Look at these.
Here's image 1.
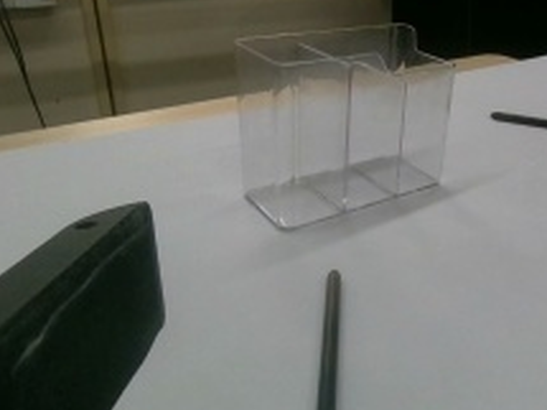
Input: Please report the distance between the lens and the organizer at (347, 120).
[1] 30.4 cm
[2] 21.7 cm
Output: 1
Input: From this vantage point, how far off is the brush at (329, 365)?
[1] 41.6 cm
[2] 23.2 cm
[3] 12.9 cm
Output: 2
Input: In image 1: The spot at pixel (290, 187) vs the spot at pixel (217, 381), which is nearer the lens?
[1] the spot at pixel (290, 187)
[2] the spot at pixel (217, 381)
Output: 2
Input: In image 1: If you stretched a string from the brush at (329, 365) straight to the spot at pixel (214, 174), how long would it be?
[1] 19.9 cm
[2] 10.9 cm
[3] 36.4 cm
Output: 1
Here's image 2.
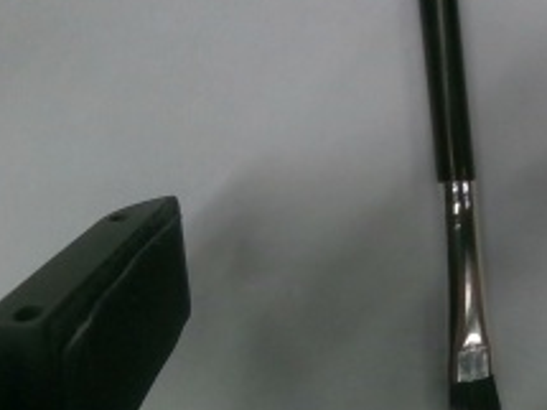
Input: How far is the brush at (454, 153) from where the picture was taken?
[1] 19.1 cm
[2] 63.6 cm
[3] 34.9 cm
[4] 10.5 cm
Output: 4
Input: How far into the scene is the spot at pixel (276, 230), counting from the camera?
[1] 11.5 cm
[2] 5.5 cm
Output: 1
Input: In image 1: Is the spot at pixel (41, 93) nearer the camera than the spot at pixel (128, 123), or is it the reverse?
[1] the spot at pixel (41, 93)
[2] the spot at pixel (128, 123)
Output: 2
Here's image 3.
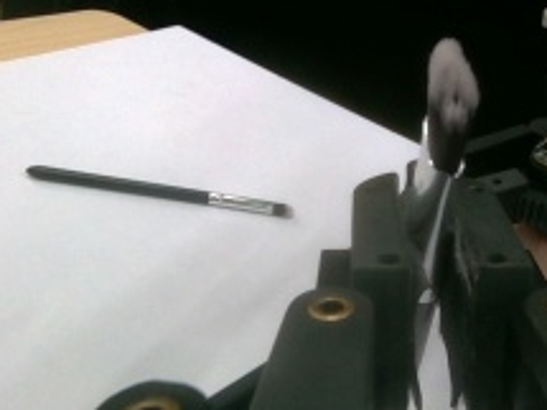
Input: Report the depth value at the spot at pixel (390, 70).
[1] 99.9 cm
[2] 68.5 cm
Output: 1
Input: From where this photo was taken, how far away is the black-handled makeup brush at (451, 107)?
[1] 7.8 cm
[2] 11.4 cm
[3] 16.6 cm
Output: 1
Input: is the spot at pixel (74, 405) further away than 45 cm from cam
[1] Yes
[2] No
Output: 2
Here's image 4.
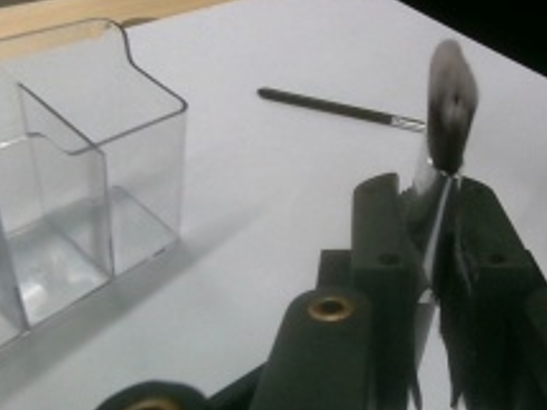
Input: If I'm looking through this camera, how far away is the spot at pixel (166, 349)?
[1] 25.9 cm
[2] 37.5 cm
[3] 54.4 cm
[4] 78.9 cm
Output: 1
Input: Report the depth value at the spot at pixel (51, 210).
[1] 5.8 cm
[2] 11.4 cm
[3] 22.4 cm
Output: 3
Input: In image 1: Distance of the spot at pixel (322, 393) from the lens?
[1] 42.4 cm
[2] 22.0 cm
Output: 2
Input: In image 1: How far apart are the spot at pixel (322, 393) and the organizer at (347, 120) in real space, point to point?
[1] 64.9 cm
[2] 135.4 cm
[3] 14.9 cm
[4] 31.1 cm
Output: 3
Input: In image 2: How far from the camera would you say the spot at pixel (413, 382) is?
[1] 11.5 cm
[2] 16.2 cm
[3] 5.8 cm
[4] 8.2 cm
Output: 1
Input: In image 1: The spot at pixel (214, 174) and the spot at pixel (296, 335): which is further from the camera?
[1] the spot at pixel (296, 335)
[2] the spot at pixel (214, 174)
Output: 2
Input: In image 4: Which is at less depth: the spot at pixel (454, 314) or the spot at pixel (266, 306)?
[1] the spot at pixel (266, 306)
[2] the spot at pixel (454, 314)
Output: 2
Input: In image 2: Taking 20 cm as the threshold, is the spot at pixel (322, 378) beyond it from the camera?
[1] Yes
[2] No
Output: 2
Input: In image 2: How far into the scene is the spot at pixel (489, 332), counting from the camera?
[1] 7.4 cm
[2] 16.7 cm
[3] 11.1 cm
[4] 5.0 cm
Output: 3
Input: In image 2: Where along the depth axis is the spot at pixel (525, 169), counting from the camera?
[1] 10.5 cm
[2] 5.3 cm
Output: 1
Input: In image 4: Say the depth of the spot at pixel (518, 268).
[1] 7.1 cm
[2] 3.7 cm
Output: 1
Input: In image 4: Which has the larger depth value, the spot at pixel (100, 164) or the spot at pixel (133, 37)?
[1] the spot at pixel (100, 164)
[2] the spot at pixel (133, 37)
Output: 2
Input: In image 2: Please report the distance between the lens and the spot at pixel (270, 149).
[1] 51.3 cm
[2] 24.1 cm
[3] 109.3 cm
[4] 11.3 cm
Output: 4
